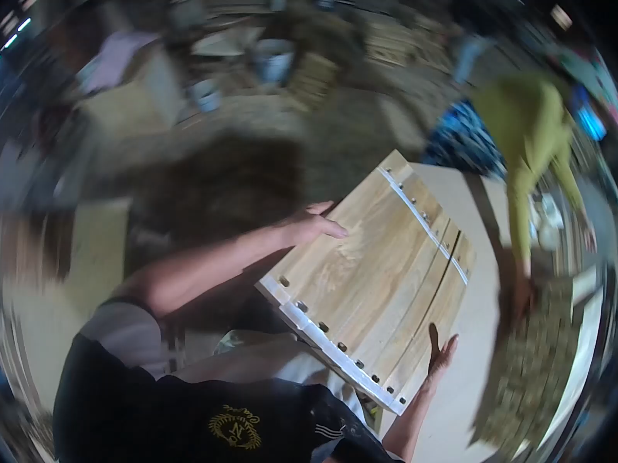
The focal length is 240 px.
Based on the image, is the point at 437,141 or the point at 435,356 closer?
the point at 435,356

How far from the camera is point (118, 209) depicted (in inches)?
19.19

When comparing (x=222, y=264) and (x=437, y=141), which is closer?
(x=222, y=264)

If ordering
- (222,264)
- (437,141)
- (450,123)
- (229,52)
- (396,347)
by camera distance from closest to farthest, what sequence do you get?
(222,264) < (396,347) < (450,123) < (437,141) < (229,52)

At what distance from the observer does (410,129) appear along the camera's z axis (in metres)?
1.54

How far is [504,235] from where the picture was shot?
0.57 m

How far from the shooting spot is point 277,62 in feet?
4.63

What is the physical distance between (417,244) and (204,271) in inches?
15.51

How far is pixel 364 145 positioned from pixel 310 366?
143.1 centimetres

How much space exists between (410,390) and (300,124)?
1.57m

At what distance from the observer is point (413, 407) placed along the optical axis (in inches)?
13.49

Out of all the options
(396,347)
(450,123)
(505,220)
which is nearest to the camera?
(396,347)

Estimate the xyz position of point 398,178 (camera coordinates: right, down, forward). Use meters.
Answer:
(0.200, -0.119, 0.497)

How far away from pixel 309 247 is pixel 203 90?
5.591ft

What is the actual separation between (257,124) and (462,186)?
130.4cm

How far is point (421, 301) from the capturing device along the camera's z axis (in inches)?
15.94

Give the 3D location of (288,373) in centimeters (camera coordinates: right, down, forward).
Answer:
(-2.4, 19.3, 28.1)

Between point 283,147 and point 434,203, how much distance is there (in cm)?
114.1

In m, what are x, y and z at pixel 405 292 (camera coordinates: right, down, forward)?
(0.177, 0.110, 0.399)

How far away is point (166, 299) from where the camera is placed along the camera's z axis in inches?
10.13

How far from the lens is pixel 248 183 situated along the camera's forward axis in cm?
141.7

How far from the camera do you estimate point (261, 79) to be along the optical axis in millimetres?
1446

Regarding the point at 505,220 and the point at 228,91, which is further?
the point at 228,91
